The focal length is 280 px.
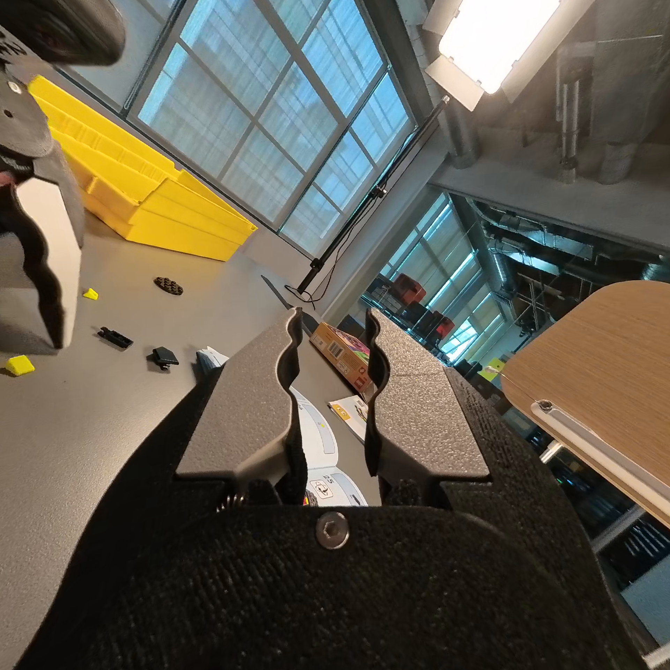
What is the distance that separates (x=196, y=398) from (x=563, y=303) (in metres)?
6.00

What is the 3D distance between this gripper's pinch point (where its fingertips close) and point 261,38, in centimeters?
327.3

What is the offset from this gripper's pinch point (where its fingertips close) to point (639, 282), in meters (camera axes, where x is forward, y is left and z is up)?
(0.202, -0.385, 0.052)

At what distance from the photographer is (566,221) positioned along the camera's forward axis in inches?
97.60

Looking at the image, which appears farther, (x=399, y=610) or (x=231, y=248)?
(x=231, y=248)

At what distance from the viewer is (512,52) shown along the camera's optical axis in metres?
0.73

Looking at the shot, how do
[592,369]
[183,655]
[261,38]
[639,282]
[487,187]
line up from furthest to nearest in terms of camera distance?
[487,187], [261,38], [639,282], [592,369], [183,655]

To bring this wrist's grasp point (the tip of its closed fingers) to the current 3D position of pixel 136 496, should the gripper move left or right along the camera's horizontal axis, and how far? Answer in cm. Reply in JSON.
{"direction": "left", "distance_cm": 4.1}

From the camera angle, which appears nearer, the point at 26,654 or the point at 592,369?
the point at 26,654

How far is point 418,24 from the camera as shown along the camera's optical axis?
2.11 meters

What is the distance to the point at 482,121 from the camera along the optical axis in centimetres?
303.9

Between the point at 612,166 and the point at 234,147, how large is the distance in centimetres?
314.2

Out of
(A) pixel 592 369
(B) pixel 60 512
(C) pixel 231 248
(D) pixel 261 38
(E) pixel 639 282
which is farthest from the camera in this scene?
(D) pixel 261 38

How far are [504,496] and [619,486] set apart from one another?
31.6 centimetres

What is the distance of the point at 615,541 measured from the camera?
3.40m

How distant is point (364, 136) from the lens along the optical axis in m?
3.20

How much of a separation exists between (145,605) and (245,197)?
3.31 m

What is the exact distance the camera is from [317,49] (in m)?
2.52

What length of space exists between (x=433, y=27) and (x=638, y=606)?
4.97 meters

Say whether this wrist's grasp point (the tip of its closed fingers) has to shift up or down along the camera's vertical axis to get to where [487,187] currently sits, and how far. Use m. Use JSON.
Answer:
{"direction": "up", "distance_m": 1.558}

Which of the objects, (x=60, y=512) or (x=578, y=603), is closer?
(x=578, y=603)

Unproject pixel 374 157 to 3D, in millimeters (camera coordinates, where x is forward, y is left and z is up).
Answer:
(3410, -480, 2157)

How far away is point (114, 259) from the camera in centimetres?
31.3

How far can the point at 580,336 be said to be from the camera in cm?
35.2

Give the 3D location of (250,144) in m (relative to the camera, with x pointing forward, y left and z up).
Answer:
(2.658, 0.797, 1.796)

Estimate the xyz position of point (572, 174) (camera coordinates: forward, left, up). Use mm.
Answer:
(2421, -2042, 1381)

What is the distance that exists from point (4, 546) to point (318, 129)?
11.660 ft
